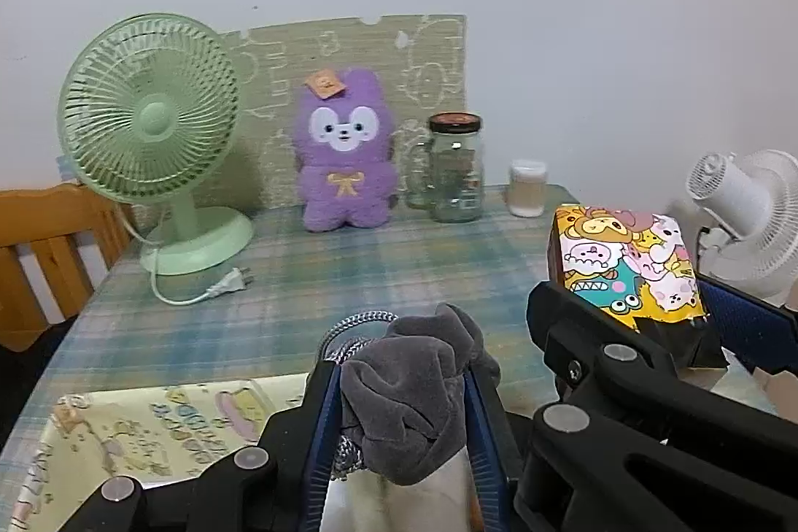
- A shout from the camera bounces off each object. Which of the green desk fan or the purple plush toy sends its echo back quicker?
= the green desk fan
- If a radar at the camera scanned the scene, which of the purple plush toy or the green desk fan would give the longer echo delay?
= the purple plush toy
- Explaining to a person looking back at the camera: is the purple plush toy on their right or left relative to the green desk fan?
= left
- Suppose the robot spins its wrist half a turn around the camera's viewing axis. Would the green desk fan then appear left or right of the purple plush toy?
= right
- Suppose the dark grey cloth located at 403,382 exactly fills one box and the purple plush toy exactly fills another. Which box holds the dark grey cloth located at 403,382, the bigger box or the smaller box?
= the smaller box
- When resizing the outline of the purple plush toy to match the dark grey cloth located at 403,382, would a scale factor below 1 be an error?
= no
